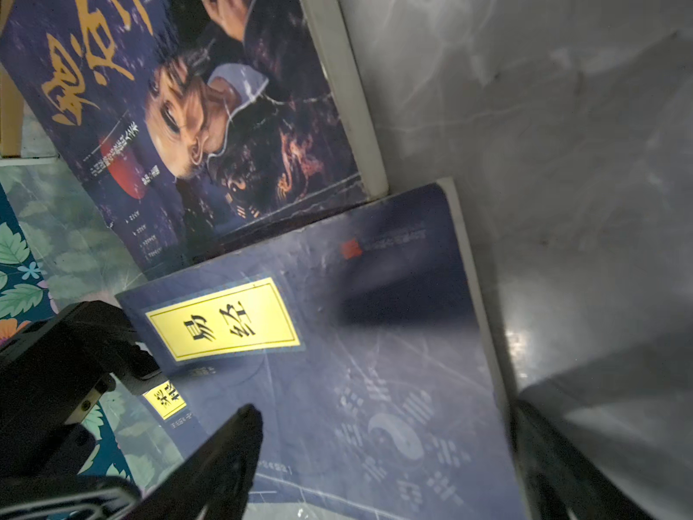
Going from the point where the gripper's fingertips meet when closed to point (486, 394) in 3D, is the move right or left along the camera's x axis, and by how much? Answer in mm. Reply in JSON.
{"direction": "right", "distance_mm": 28}

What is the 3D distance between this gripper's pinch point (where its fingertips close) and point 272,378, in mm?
53

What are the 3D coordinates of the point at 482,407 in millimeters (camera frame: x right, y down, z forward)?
(39, 39, 80)

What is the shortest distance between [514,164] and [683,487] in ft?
0.279

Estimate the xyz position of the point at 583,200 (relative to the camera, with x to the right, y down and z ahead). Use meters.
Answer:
(0.053, -0.012, 0.059)

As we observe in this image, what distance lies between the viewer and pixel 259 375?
133 mm

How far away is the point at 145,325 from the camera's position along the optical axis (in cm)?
17.0

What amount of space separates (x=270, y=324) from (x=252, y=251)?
0.027m

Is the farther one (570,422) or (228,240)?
(228,240)

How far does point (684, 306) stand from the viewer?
0.053m

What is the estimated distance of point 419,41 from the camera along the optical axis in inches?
2.79

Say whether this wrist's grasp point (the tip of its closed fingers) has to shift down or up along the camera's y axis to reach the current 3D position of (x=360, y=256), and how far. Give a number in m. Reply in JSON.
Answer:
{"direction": "up", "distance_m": 0.048}

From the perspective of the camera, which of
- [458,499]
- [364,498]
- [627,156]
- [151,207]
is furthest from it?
[151,207]

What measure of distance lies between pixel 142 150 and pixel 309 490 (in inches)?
6.78

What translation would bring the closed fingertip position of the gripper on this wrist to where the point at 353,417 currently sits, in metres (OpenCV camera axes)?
(-0.008, 0.007, 0.015)

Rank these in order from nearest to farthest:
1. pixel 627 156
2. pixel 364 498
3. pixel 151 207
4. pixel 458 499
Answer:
pixel 627 156 → pixel 458 499 → pixel 364 498 → pixel 151 207

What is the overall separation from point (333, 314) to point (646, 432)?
0.087 m

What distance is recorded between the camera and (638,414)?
0.064m

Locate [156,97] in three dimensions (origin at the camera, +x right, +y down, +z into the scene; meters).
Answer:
(-0.074, -0.060, 0.125)

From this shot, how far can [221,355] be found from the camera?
0.144 m

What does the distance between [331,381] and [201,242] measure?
0.088m

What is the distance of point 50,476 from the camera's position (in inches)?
7.20

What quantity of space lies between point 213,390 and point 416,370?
0.120 metres

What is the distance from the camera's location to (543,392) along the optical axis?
0.254 feet

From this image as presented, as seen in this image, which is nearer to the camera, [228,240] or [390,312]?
[390,312]

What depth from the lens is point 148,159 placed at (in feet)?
0.479

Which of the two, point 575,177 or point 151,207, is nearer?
point 575,177
